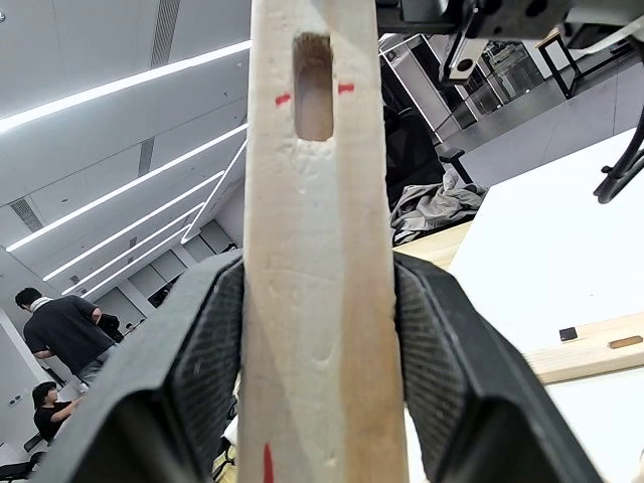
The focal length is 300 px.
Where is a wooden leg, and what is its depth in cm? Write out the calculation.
Pixel: (320, 415)
Edges: (245, 241), (388, 241)
Size in pixels = 388 - 245 = 143 px
Actual size ≈ 3.7 cm
Distance = focal length · actual size / size in pixels = 300 · 3.7 / 143 = 7.8 cm
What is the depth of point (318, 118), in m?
0.090
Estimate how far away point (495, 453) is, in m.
0.050
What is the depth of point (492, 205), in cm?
86.9
